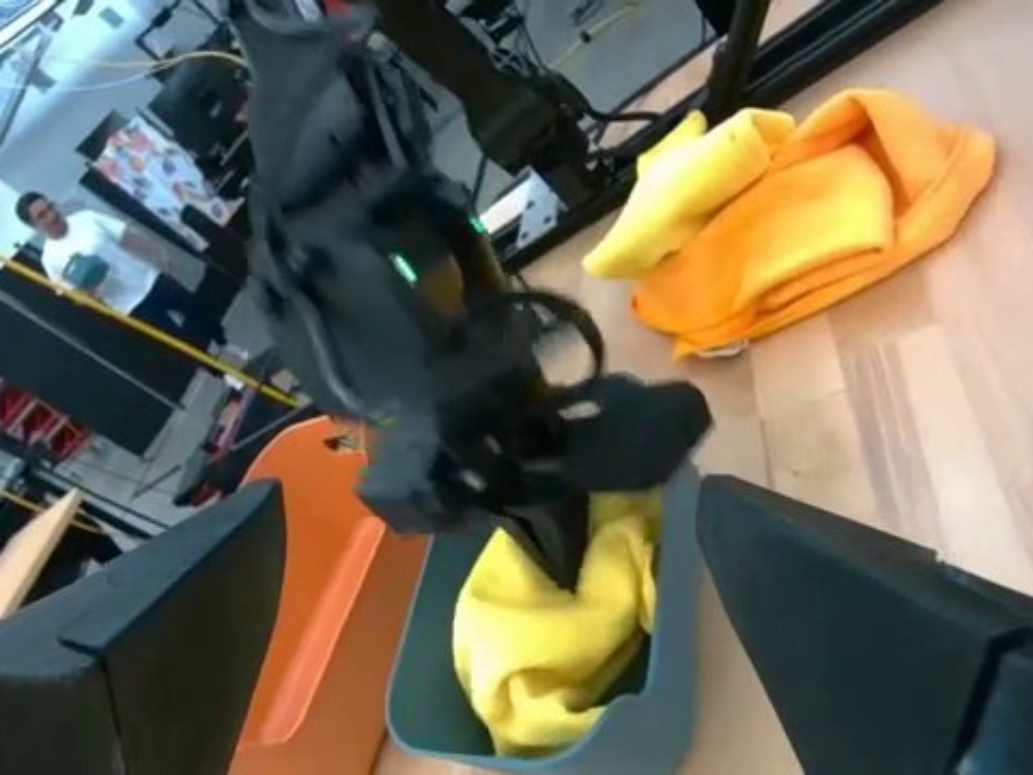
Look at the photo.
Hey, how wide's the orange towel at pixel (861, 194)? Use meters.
It's about 0.095 meters across.

